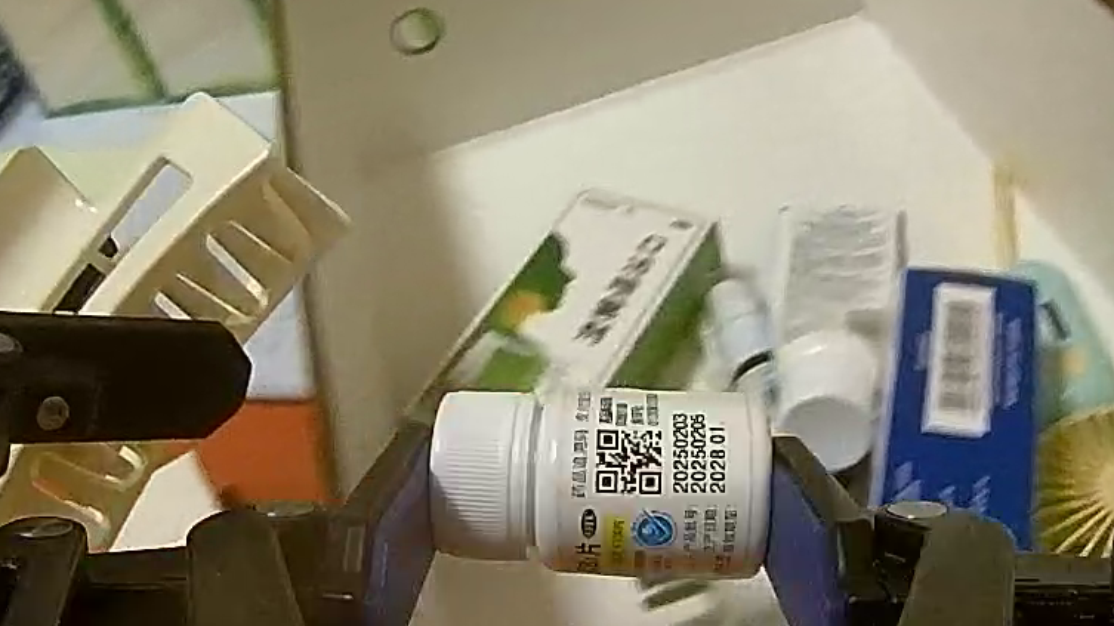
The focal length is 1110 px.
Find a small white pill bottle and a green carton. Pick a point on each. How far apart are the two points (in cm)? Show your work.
Small white pill bottle: at (601, 474), depth ≈ 12.6 cm
Green carton: at (601, 270), depth ≈ 36.7 cm
Gap across the image ≈ 0.8 cm
Depth gap = 36.7 - 12.6 = 24.1 cm
Straight-line distance = √(gap across the image² + depth gap²) = √(0.8² + 24.1²) = 24.1 cm
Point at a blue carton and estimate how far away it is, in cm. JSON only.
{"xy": [957, 372], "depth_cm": 26.9}
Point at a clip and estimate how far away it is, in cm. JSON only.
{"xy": [141, 210], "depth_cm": 17.0}
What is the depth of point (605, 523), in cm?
12.6
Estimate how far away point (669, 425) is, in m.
0.13
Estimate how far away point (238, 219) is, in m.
0.16
